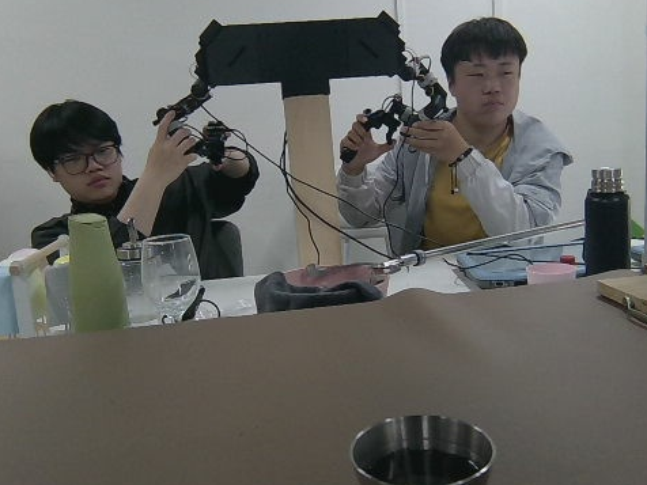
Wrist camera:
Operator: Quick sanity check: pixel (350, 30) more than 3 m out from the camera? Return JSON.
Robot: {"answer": false}
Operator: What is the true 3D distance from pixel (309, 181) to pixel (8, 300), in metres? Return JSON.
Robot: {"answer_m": 0.67}
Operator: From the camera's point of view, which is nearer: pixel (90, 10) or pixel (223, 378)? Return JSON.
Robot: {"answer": "pixel (223, 378)"}
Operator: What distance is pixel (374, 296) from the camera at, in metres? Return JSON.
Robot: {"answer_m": 0.86}
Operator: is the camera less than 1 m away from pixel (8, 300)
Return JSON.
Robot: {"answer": true}
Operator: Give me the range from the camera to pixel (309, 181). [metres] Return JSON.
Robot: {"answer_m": 1.36}
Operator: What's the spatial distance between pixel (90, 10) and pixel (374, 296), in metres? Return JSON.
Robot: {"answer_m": 2.08}
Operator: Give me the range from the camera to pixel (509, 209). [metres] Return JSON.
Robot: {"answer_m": 1.46}
